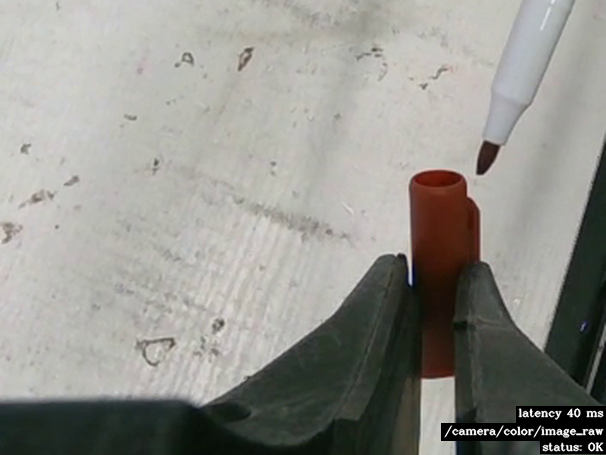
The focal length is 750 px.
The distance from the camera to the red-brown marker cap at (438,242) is 0.138 metres.
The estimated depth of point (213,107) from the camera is 0.317 metres.
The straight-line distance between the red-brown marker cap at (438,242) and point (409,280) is 0.012 metres.
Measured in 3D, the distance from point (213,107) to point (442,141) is 0.095 metres.
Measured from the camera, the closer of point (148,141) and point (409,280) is point (409,280).
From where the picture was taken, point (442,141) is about 0.308 metres away.
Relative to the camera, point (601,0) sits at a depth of 0.311 metres.
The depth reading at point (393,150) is 0.309 metres.
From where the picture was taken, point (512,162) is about 0.305 metres away.
